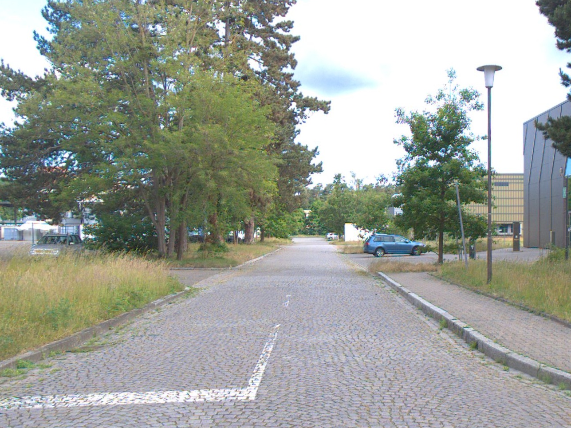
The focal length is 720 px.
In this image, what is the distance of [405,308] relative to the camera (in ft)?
51.8

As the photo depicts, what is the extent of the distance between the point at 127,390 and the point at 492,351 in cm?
501

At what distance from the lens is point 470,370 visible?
8535mm

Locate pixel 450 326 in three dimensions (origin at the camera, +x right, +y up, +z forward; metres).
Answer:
(2.93, -1.91, 12.57)

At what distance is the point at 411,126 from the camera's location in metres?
29.6

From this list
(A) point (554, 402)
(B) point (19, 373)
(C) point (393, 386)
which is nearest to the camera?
(A) point (554, 402)

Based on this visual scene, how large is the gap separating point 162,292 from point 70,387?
10.6 m

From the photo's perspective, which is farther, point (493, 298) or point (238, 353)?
point (493, 298)

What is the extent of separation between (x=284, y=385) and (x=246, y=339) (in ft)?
10.5

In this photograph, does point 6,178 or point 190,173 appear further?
point 6,178

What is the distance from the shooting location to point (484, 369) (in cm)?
855

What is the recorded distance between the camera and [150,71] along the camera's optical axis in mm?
32201

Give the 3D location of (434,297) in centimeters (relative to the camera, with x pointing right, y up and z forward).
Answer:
(351, -187, 1662)

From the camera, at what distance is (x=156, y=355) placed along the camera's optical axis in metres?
9.59

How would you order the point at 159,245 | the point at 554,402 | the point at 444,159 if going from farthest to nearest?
1. the point at 159,245
2. the point at 444,159
3. the point at 554,402

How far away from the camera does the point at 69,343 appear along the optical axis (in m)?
10.8

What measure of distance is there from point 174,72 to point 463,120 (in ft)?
41.0

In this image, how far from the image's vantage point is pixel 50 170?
44.3 meters

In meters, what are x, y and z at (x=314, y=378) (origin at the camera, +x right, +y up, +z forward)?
(0.30, -1.67, 7.57)

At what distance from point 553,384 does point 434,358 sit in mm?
1814

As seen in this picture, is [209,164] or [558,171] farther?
[558,171]

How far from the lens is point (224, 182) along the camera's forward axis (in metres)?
33.1

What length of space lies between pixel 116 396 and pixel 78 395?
471mm
